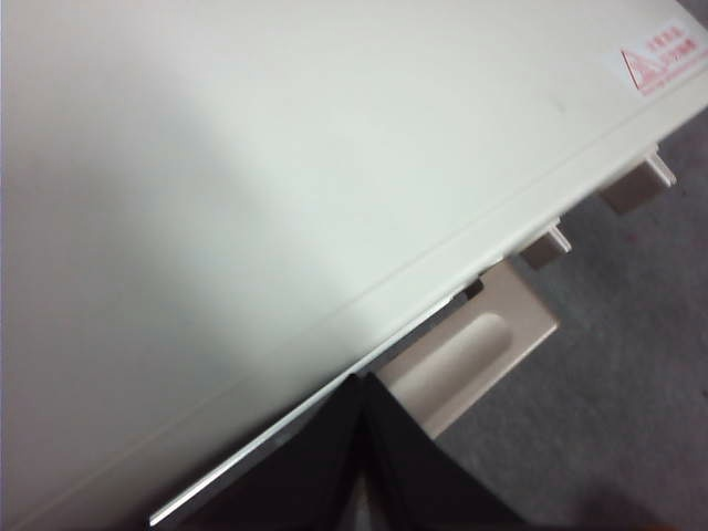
Query: How far is point (x=673, y=480) from me, looking through this camera?
Result: About 35.1 cm.
Query: What distance separates the handle at (x=469, y=360) from the camera?
Result: That's 13.2 cm.
Query: Estimate depth: point (x=373, y=474).
Result: 9.4 cm.
Query: Is point (x=451, y=326) in front of point (x=110, y=155), as seen from the camera?
Result: no
Query: Is point (x=65, y=117) more than 5 cm from where the picture was taken?
Result: yes
Query: Would you say point (x=312, y=237) sits under 8 cm away from the camera?
Result: no
Query: How far away does point (x=315, y=270) sit from the point where this was shot?
Result: 11.6 cm.
